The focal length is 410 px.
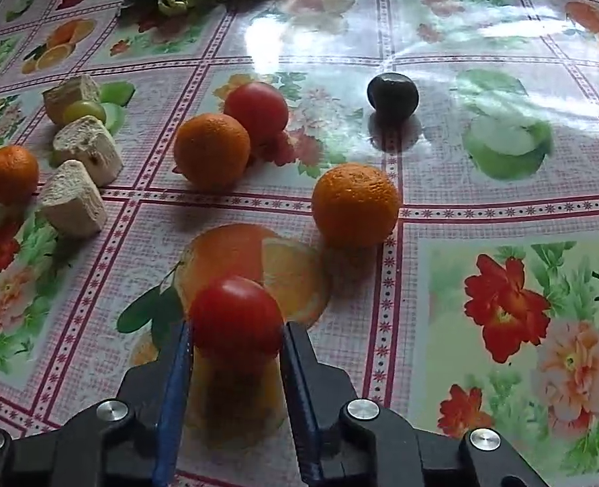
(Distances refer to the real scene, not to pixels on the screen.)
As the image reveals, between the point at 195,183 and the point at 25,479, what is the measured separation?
153mm

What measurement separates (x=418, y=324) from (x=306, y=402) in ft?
0.247

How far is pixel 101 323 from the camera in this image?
157mm

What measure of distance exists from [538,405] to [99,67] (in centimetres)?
35.3

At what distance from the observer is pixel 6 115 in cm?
26.6

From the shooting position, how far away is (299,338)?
11.1cm

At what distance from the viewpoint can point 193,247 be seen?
0.579 feet

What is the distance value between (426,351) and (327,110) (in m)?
0.141

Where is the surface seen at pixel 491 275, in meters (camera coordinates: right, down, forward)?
(0.077, 0.013, 0.152)

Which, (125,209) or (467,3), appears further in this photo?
(467,3)

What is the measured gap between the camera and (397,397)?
0.134 meters

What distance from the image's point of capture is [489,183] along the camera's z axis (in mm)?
174

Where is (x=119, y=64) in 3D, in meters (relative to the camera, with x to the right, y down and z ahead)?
(-0.137, -0.141, 0.280)

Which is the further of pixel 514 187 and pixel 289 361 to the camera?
pixel 514 187

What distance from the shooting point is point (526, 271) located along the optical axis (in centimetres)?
14.8

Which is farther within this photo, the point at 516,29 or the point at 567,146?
the point at 516,29

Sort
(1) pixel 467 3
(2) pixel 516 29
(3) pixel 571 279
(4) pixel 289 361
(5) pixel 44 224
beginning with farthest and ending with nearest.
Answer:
(1) pixel 467 3 > (2) pixel 516 29 > (5) pixel 44 224 > (3) pixel 571 279 > (4) pixel 289 361

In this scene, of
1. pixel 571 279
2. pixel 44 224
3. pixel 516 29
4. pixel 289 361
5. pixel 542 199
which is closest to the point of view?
pixel 289 361

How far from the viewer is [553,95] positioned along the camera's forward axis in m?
0.193

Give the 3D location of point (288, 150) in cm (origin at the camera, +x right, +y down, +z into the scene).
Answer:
(-0.5, -4.7, 20.6)

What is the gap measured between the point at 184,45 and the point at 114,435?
0.956ft

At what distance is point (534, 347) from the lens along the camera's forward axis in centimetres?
13.1

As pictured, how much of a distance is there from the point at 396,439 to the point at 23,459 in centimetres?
7.2
